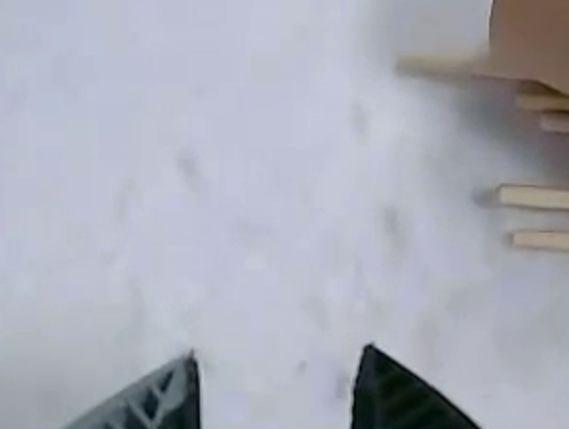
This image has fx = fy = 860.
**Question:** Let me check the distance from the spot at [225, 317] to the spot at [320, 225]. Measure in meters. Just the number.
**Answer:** 0.035

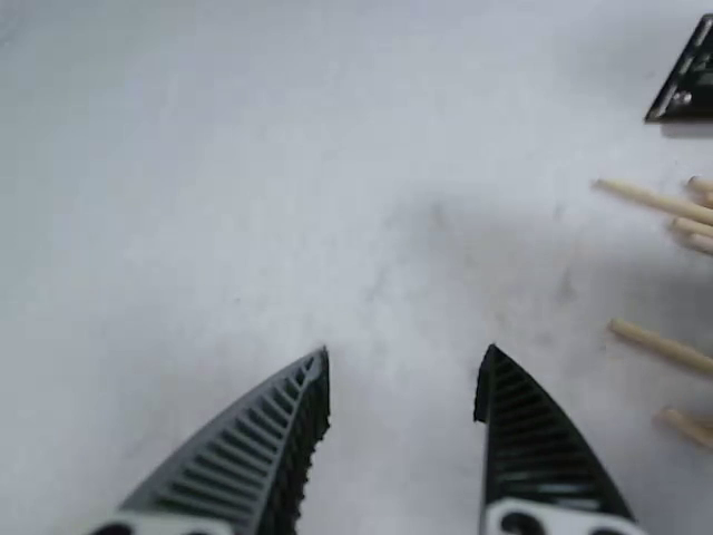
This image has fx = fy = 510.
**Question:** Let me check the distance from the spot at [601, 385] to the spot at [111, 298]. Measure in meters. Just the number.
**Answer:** 0.192

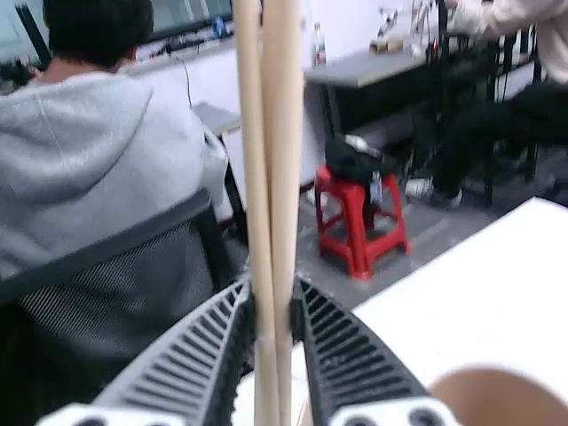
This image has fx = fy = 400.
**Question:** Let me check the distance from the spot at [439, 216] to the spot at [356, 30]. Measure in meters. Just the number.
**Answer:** 0.895

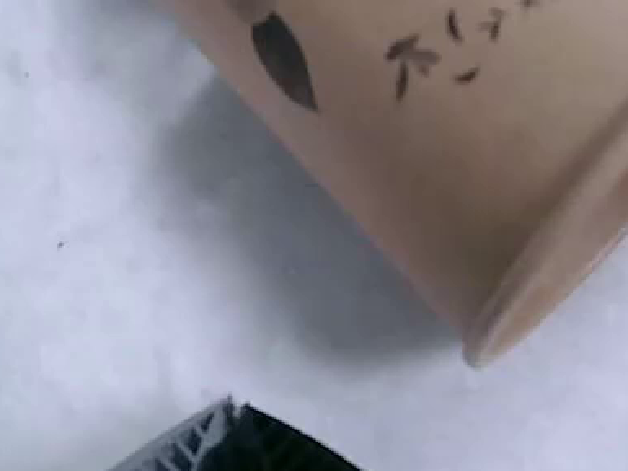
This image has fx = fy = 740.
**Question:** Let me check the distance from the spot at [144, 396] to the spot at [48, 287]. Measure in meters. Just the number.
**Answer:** 0.028

